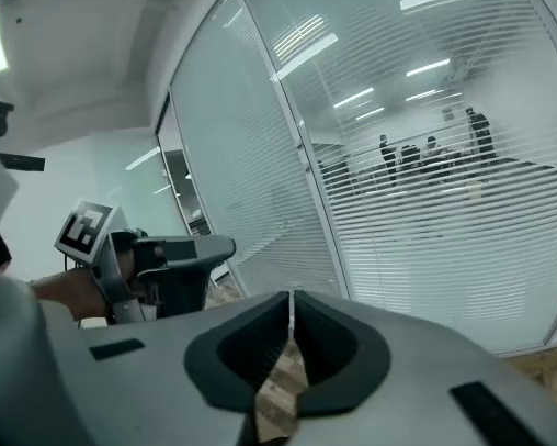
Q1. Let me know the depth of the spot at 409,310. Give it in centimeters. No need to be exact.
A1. roughly 56 centimeters

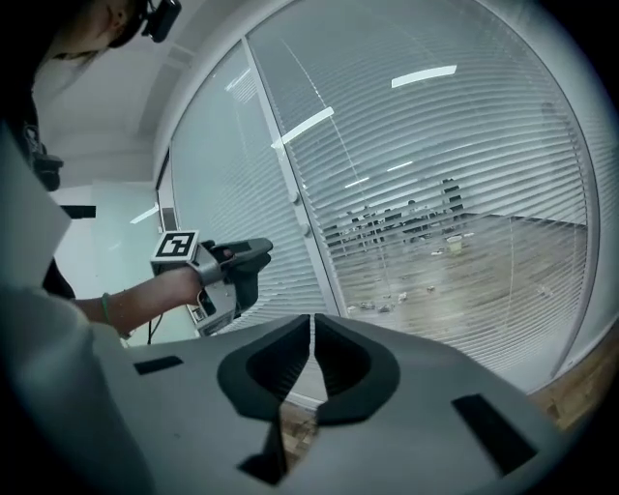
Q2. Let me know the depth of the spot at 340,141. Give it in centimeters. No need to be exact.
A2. roughly 34 centimeters

